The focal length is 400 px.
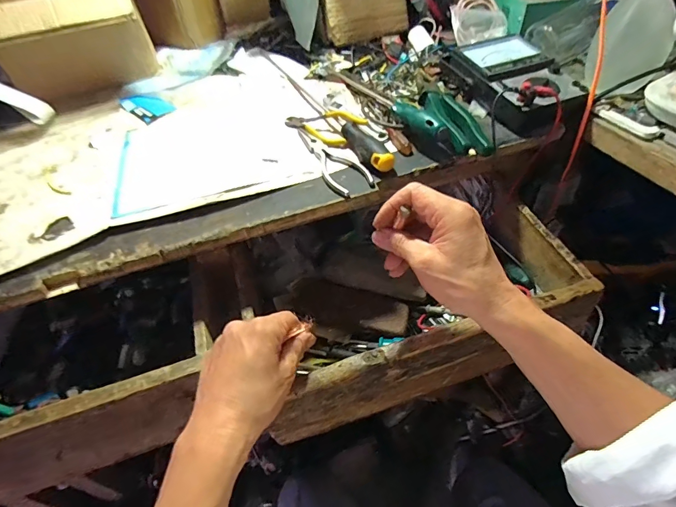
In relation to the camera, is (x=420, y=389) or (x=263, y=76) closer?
(x=420, y=389)

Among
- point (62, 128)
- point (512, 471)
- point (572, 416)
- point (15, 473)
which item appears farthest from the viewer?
point (512, 471)

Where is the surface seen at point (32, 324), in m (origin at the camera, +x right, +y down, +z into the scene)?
(-0.384, 0.089, 0.515)

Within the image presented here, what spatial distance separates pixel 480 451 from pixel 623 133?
81.0 cm

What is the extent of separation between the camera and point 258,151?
0.526m

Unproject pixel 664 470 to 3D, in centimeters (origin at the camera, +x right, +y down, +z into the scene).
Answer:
(21.6, 14.3, 25.8)

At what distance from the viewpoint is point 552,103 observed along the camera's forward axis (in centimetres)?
48.2

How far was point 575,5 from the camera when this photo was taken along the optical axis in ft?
1.984

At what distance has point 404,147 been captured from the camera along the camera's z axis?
498mm

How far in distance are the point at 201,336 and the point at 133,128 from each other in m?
0.351

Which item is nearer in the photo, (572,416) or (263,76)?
(572,416)

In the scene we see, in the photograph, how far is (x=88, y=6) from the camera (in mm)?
568

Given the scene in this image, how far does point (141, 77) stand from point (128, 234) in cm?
38.7

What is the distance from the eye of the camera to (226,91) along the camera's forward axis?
637mm

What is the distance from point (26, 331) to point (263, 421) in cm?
38.3

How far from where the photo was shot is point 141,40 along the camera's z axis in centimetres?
64.3

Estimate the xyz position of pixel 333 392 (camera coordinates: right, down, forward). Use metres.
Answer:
(-0.004, 0.144, 0.415)

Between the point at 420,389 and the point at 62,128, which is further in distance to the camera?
the point at 62,128

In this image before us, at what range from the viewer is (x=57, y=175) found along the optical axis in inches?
21.05

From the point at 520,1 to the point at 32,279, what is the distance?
75.8 cm

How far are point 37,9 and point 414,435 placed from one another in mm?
1098

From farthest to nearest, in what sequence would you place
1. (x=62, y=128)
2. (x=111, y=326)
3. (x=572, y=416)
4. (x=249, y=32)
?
(x=249, y=32), (x=62, y=128), (x=111, y=326), (x=572, y=416)

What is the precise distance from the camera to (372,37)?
2.225ft
